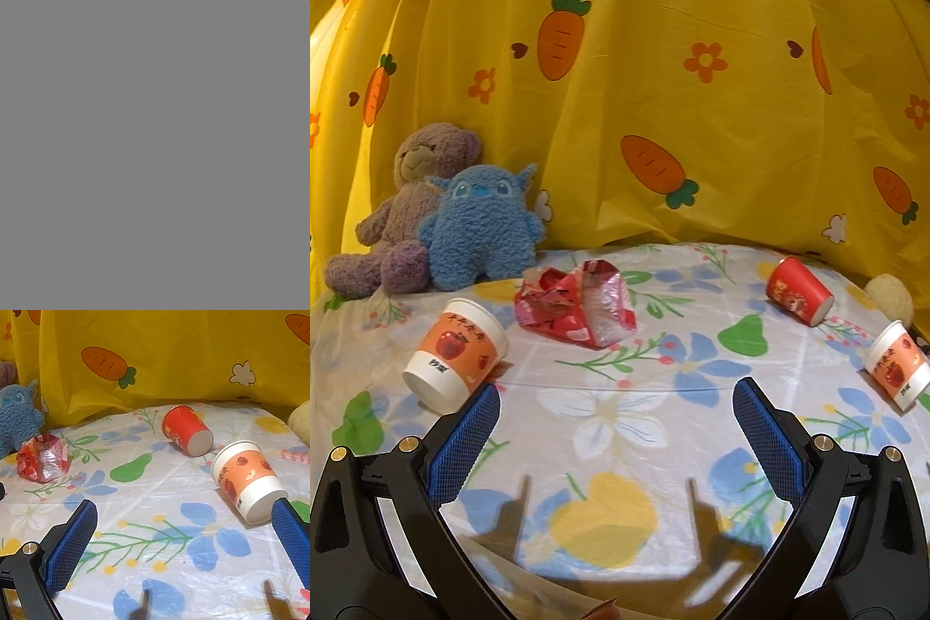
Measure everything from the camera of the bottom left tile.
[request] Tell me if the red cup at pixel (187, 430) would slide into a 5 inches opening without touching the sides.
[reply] Yes.
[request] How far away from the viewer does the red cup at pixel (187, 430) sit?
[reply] 14.2 inches.
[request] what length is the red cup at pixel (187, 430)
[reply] 4.0 inches.
